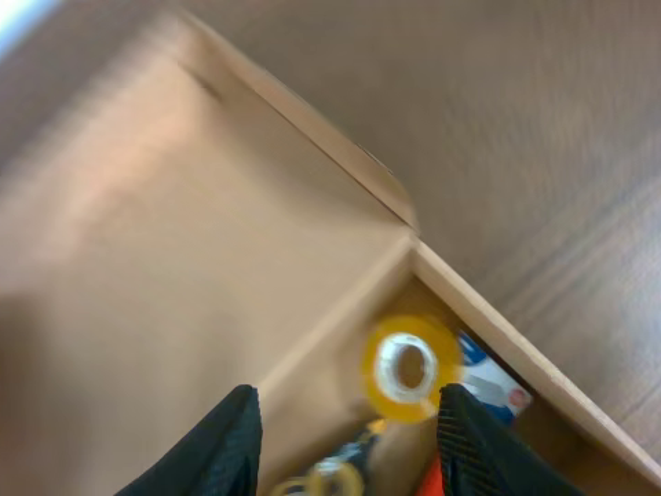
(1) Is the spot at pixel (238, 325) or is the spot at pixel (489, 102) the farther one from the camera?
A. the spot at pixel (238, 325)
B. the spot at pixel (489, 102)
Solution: B.
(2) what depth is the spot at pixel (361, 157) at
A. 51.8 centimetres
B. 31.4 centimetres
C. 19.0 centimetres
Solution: C.
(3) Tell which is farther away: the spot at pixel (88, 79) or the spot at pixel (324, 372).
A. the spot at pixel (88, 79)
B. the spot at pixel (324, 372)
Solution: A.
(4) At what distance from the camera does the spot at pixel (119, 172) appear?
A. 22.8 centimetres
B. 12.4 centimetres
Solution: A.
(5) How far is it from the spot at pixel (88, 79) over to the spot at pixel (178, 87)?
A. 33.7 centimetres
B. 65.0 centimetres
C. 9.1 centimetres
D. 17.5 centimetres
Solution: D.
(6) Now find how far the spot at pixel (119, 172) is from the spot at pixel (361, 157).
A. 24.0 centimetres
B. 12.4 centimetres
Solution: B.
